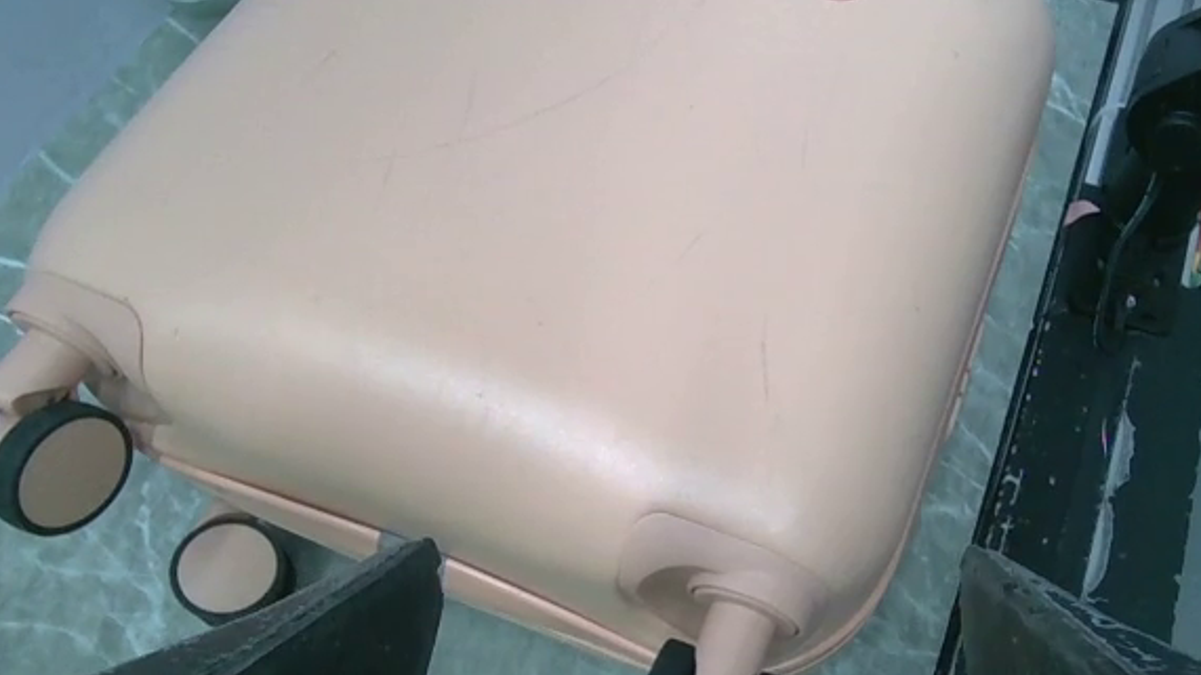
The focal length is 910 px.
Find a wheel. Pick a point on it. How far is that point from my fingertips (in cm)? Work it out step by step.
Where the fingertips would meet: pixel (696, 554), depth ≈ 14.9 cm
Wheel: pixel (57, 467), depth ≈ 35.0 cm
Ahead = object depth - fingertip depth = 35.0 - 14.9 = 20.1 cm
Right of the fingertips ≈ -25.7 cm
Down from the fingertips ≈ -1.0 cm
Distance = sqrt(ahead^2 + right^2 + down^2) = sqrt(20.1^2 + (-25.7)^2 + (-1.0)^2) = 32.6 cm
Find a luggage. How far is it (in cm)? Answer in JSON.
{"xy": [516, 261], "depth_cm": 34.1}
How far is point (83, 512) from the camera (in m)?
0.365
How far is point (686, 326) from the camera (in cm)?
33.0
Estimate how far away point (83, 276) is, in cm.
33.9
